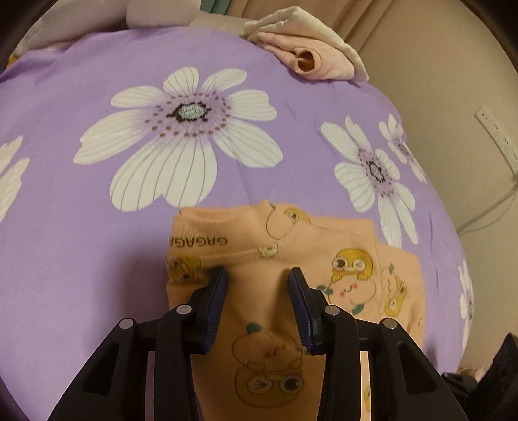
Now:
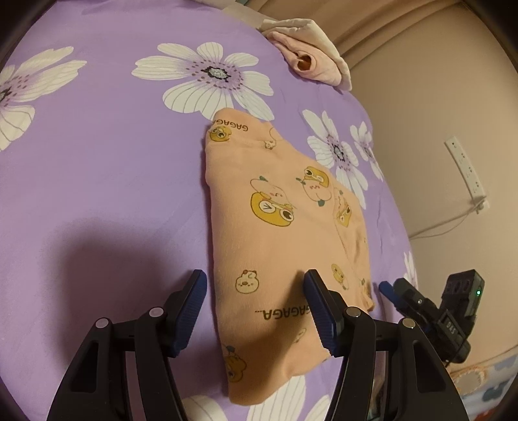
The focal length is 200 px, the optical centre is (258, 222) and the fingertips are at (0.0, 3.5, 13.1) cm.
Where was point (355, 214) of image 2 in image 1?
[412, 286]
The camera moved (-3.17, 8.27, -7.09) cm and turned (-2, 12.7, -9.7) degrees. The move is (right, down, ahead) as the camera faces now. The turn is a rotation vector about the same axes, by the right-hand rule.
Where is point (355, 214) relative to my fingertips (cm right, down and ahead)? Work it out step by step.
In image 1: (412, 286)
Lens distortion: too large to triangulate
Estimated depth ≈ 23.7 cm
Right of the camera ≈ 12.6 cm
Down from the camera ≈ -1.0 cm
Offset = (right, down, depth) − fingertips = (12.6, -1.0, 23.7) − (0.0, 3.5, 13.1) = (12.6, -4.5, 10.6) cm
Between the fingers? no
